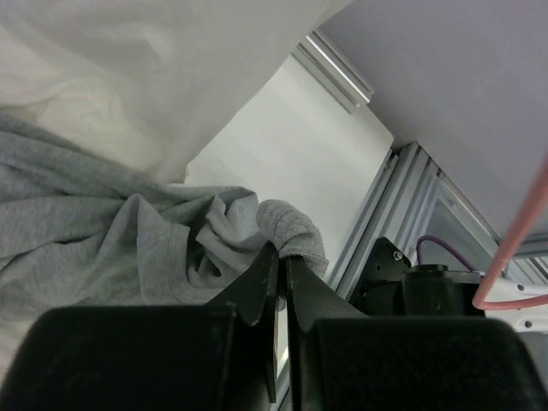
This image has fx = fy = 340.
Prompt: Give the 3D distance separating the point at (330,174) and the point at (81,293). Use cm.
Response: 33.4

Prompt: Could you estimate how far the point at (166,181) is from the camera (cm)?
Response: 29.9

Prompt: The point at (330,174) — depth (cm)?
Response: 47.5

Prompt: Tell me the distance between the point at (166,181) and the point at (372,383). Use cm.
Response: 29.2

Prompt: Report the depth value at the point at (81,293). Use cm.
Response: 25.5

